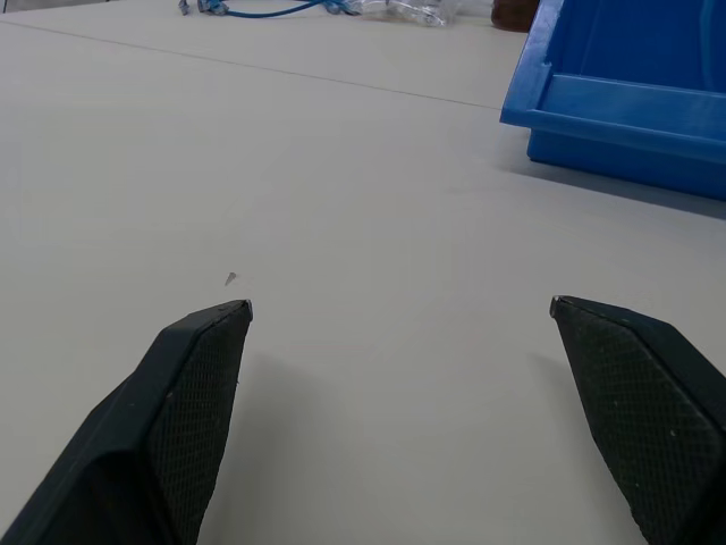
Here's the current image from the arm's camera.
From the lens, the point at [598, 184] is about 20.4 centimeters away.
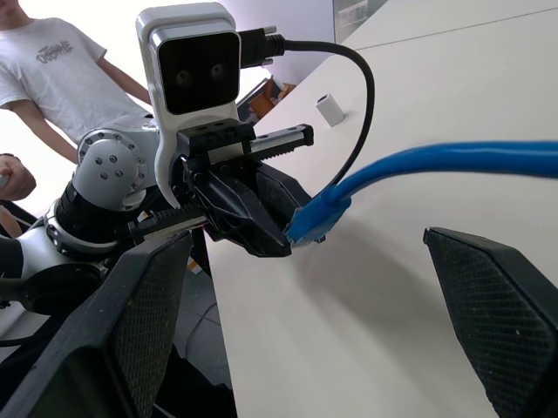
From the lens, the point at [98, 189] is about 25.6 centimeters away.
